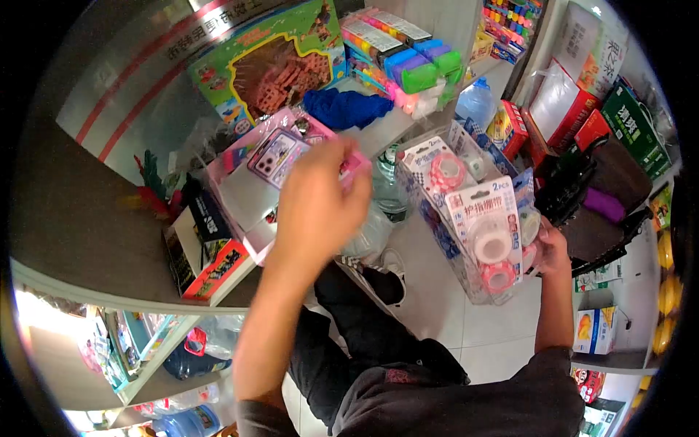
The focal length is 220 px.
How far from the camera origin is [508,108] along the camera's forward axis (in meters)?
0.839

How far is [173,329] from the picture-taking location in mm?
308

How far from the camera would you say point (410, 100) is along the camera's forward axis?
375mm

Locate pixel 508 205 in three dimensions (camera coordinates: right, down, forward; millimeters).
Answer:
(186, -23, 211)

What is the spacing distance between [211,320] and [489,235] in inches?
34.87

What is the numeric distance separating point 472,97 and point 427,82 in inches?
34.35

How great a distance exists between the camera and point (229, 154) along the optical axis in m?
0.385

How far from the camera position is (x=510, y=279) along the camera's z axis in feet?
0.754

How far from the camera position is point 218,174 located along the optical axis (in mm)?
385

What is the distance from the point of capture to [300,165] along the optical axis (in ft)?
0.658

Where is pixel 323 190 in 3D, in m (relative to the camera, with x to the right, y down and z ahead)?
(-0.023, -0.032, 0.200)

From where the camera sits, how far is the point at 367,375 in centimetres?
44.2

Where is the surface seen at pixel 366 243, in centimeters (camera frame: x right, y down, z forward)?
(5.9, 5.7, 72.2)

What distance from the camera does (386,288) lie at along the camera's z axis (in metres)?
0.894

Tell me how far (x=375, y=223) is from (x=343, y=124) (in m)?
0.377
